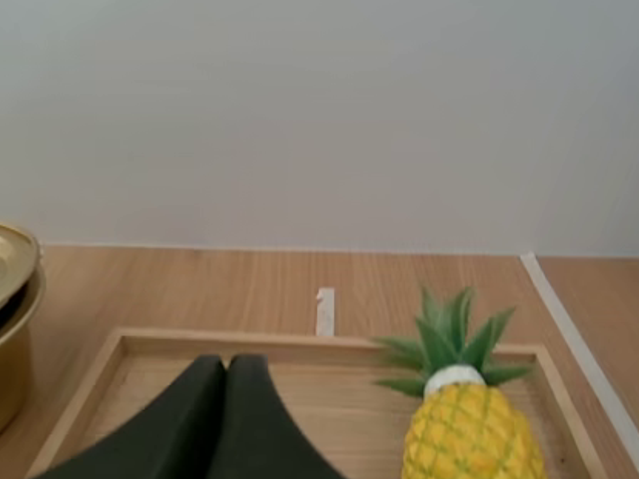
<question>Figure out whether pixel (137, 113) or the yellow pineapple @ (475, 459) is nearer the camera. Format: JSON</question>
<answer>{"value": "yellow pineapple @ (475, 459)"}</answer>
<question>Estimate the distance that separates pixel (171, 202) and the yellow pineapple @ (475, 459). Measure in mm. Format: JSON</question>
<answer>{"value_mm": 336}</answer>
<question>What's the length of the vector from pixel (498, 236) to pixel (236, 416) (mm)? Format: JSON</question>
<answer>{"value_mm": 436}</answer>
<question>Distance of pixel (387, 251) relative to pixel (368, 176) (mm)? Format: JSON</question>
<answer>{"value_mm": 71}</answer>
<question>Can you measure pixel (528, 405) to pixel (137, 113) (mm)? Format: JSON</question>
<answer>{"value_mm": 343}</answer>
